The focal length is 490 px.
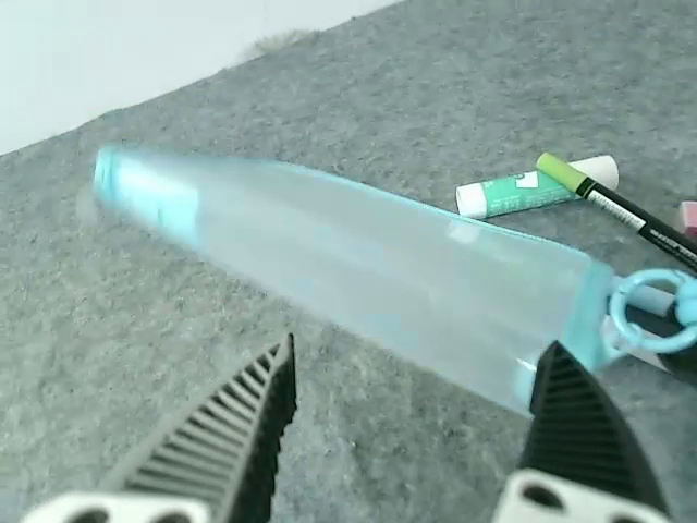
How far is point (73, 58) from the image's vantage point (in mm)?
352

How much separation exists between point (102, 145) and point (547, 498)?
15.16 inches

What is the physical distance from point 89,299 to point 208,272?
0.074 meters

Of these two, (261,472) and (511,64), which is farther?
(511,64)

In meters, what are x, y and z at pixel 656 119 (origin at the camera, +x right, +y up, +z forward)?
(0.162, 0.076, 0.259)

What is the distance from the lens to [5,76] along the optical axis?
347 millimetres

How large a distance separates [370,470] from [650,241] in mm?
157

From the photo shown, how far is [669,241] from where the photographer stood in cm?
21.1

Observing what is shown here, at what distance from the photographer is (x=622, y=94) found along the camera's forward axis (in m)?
0.273

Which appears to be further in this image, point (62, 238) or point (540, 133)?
point (62, 238)

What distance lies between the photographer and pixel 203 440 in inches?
3.45

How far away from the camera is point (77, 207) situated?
13.19 inches

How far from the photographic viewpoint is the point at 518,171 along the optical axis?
261mm

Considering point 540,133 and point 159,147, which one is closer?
point 540,133

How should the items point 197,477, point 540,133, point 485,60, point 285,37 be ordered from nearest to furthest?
point 197,477, point 540,133, point 485,60, point 285,37

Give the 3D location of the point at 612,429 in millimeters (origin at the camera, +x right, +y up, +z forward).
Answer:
(47, -29, 87)

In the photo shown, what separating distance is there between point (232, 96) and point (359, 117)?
0.108 meters

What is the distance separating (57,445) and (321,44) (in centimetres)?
30.7

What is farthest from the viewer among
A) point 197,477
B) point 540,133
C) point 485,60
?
point 485,60

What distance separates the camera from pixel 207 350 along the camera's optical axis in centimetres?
24.6

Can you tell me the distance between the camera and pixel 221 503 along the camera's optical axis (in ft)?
0.246

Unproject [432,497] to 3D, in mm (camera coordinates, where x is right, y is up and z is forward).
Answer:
(33, -89, 189)

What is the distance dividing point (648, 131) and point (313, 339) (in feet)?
0.667
